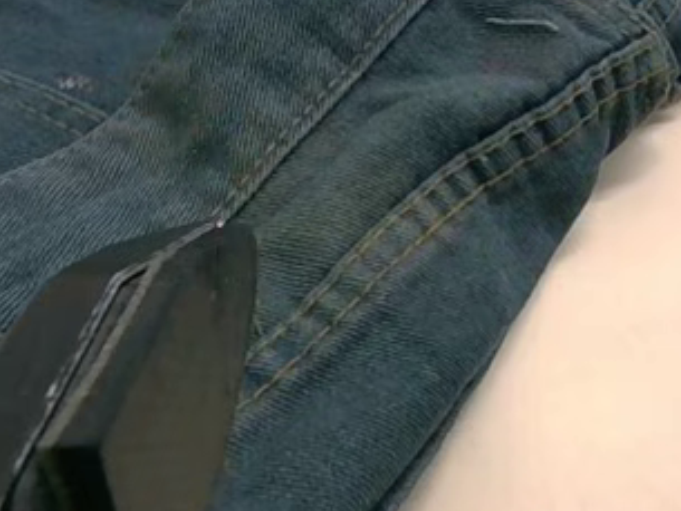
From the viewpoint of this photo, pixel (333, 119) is 215 mm away.
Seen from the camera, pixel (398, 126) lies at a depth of 205 mm.
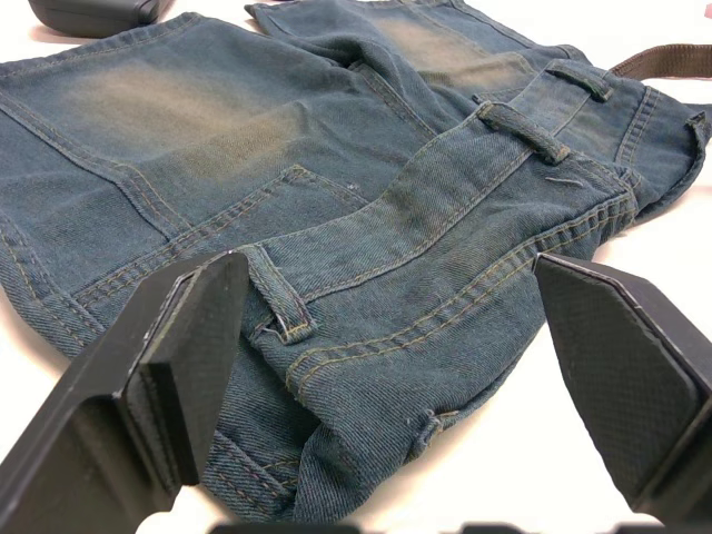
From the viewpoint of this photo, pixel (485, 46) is 436 mm away.
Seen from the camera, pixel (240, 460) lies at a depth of 144 mm.
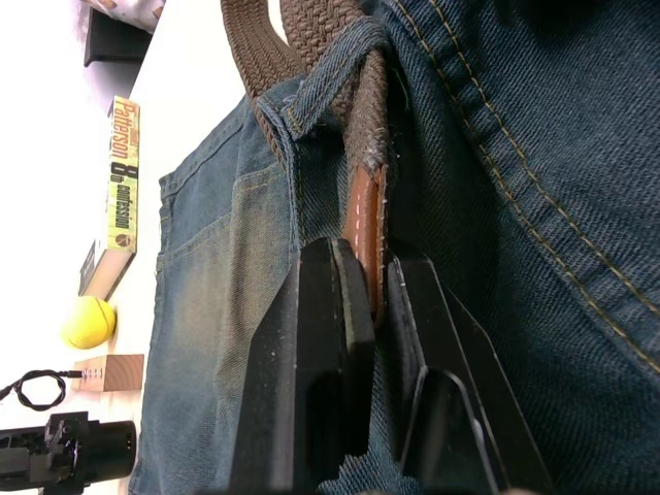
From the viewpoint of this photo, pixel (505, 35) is 98 mm away.
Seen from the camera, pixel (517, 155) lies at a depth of 95 mm.
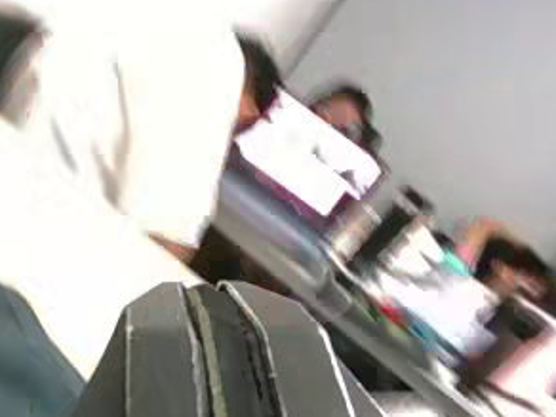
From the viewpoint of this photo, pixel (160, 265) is 717 mm away.
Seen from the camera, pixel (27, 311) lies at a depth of 424 mm.
